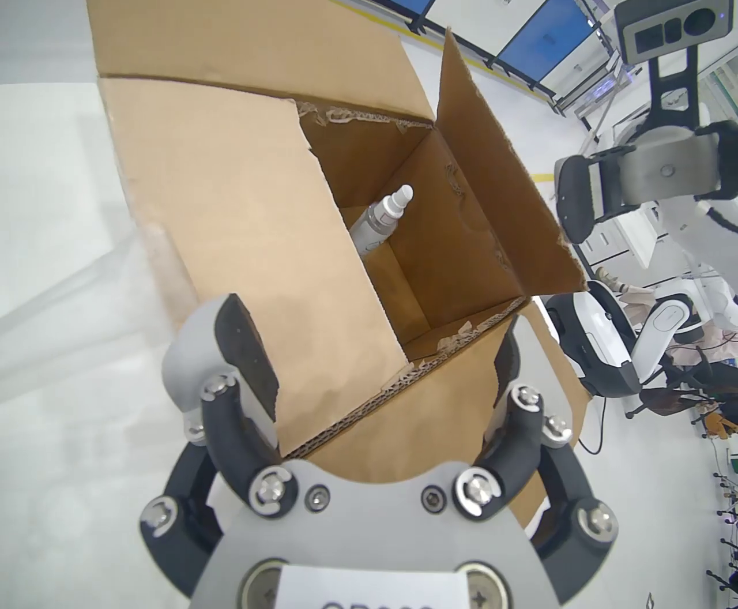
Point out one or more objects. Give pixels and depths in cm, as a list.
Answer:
- bottle [380, 215]: 28.2 cm

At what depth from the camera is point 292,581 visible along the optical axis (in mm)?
46

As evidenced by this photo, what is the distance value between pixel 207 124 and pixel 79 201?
205 millimetres

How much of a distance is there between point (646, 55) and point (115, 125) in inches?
12.96

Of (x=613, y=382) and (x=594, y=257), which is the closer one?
(x=613, y=382)

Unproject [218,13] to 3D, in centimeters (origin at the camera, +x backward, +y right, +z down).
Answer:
(-18.1, -11.4, -21.1)

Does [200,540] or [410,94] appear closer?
[200,540]

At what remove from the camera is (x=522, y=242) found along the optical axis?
27.3 centimetres

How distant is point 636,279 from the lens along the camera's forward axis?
2358 millimetres

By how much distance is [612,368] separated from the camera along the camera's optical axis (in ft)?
4.791

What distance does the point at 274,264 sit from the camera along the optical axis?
0.514 ft

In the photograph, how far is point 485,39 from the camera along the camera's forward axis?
2.647 meters

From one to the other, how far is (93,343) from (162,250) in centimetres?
17.6

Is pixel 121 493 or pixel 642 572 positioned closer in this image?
pixel 121 493

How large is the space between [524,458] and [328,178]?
32.3 cm

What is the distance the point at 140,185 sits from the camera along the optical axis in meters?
0.130

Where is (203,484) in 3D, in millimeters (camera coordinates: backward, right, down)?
(-75, -49, 51)

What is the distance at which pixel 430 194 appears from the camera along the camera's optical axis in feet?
1.139
